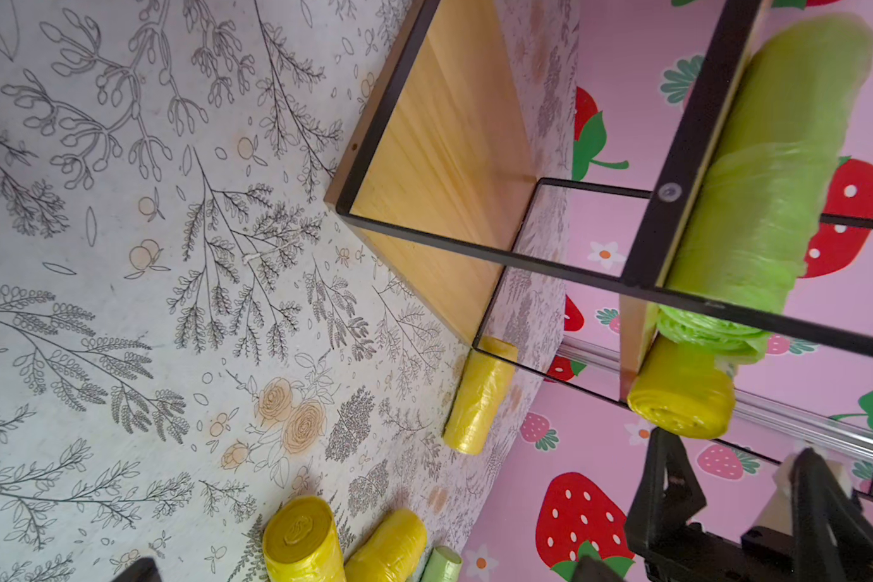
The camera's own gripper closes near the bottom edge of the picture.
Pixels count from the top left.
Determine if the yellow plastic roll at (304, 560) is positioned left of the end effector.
Yes
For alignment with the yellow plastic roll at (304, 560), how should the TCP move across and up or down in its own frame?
Left: 4.6 cm; down: 15.7 cm
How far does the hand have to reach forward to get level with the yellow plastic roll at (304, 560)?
12.0 cm
